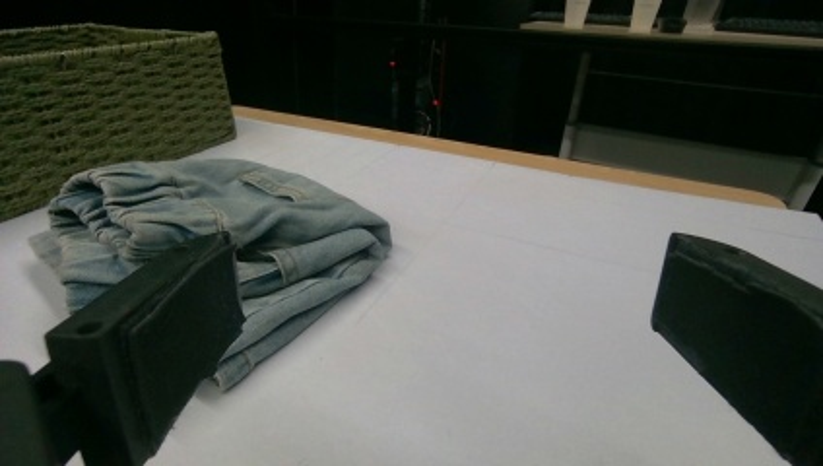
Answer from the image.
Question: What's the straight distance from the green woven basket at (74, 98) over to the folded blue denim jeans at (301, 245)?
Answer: The distance is about 28.2 cm.

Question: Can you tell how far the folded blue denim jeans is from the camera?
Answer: 26.0 cm from the camera.

